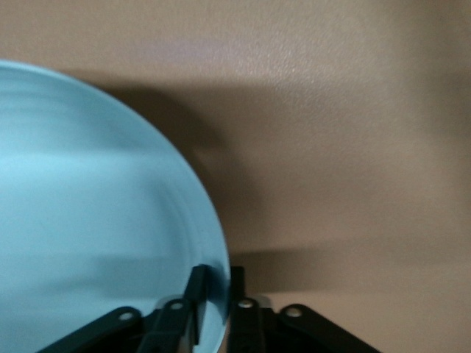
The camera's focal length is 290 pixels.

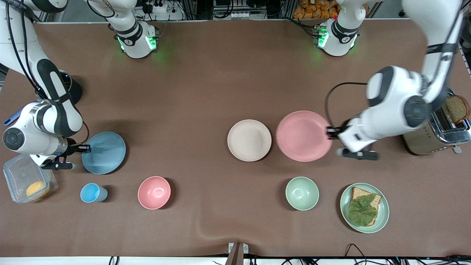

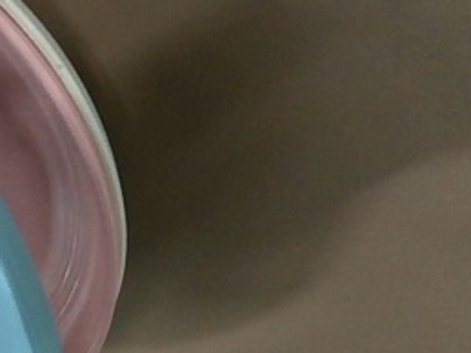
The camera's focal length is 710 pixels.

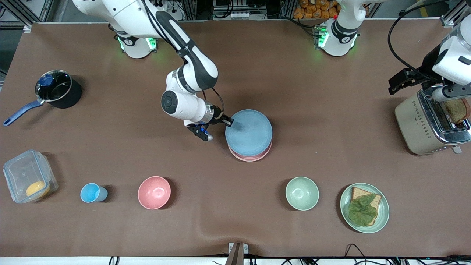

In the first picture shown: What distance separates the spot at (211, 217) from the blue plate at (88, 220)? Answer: 6.8 centimetres.
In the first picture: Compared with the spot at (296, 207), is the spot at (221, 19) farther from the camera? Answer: No.
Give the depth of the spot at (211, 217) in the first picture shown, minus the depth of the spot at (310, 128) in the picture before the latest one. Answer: -7.1 centimetres.
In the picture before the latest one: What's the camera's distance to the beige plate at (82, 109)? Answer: 18.7 centimetres.
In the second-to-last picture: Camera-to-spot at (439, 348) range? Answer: 24.5 centimetres.
